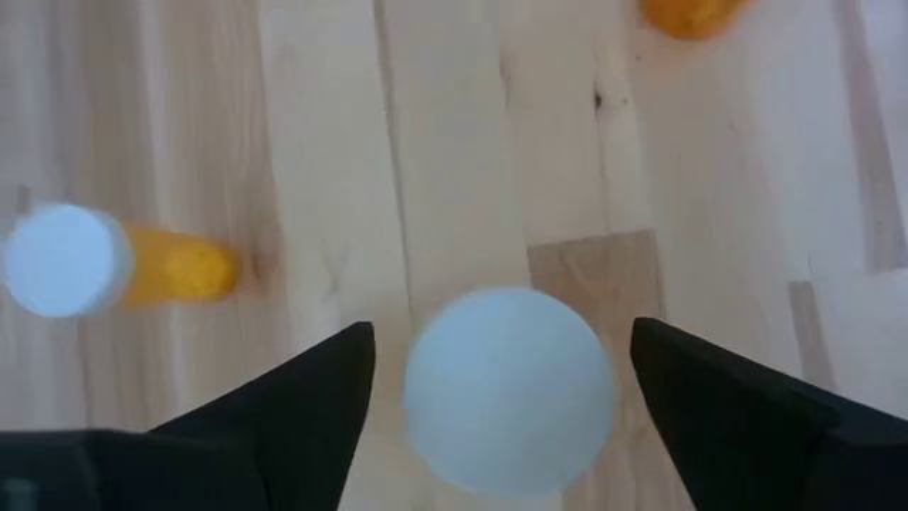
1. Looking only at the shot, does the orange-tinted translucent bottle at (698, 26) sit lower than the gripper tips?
no
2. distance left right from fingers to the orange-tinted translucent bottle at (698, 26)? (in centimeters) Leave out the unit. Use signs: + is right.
+7.6
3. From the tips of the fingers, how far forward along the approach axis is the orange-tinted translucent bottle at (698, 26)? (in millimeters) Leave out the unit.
87
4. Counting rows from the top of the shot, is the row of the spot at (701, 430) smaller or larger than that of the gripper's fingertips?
larger
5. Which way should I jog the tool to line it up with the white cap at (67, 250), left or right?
left
